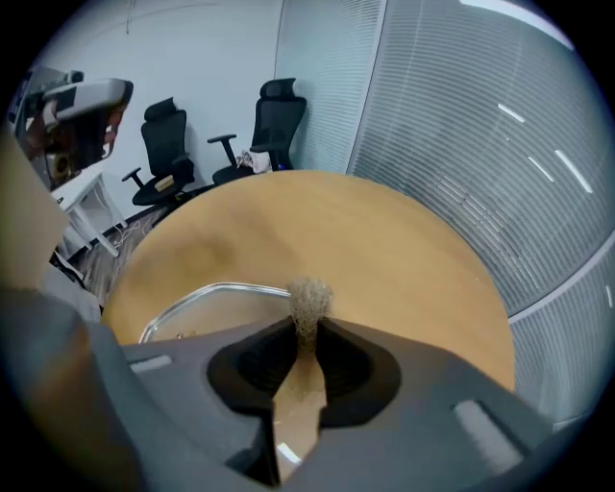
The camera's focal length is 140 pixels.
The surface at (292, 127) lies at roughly 34 inches from the camera.
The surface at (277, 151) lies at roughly 31 inches from the camera.
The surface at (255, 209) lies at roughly 12 inches from the camera.
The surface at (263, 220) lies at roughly 11 inches from the camera.
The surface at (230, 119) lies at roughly 44 inches from the camera.
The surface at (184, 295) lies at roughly 7 inches from the camera.
